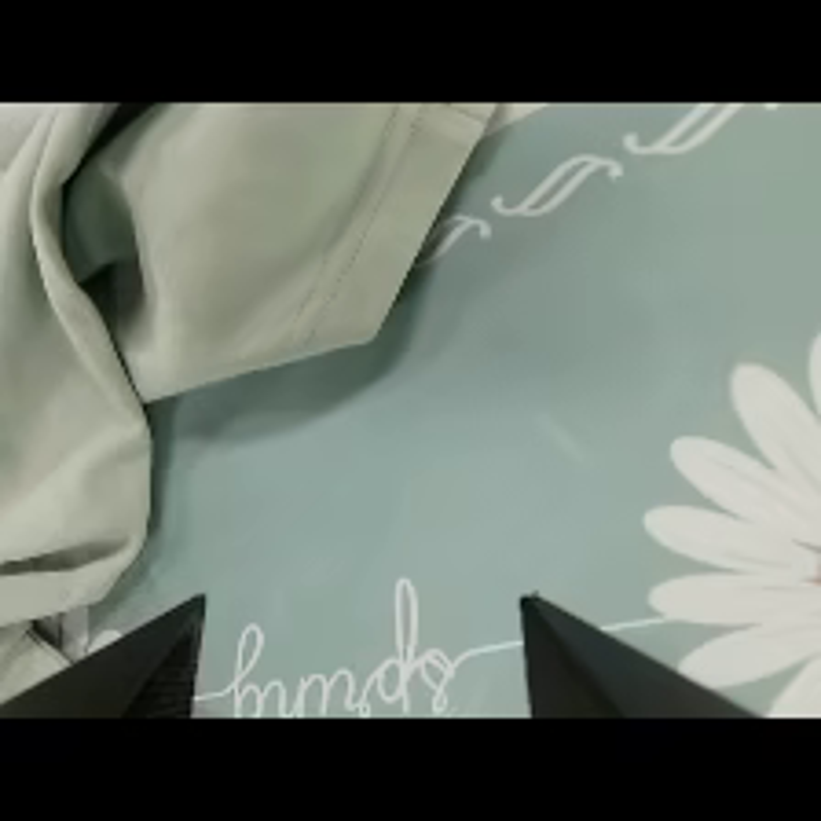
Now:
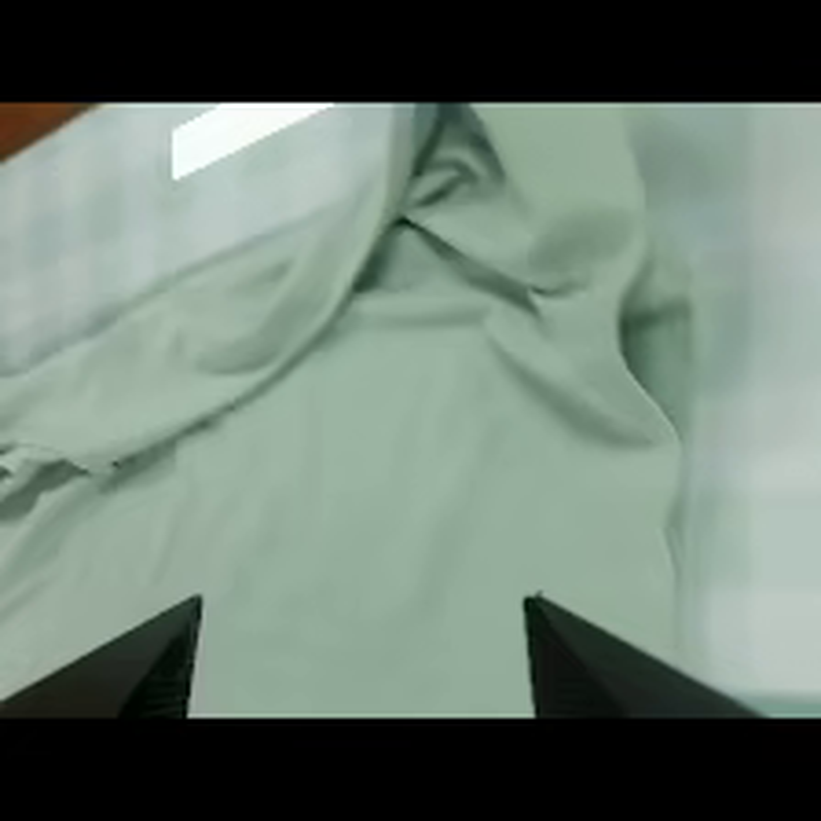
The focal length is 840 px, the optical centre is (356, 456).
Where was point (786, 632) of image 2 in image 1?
out of view
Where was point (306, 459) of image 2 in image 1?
out of view
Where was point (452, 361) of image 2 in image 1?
out of view
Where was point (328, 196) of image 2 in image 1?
out of view
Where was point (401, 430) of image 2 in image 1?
out of view
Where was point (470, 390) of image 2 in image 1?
out of view
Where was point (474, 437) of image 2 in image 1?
out of view
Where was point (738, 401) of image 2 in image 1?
out of view
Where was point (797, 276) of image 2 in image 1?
out of view
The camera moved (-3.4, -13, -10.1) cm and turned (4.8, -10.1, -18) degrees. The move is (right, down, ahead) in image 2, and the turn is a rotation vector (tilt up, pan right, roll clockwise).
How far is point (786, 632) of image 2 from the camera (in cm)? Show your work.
In image 1: out of view, so can't triangulate
Estimated depth ~ 29.3 cm
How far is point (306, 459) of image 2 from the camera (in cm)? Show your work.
In image 1: out of view, so can't triangulate
Estimated depth ~ 43.5 cm
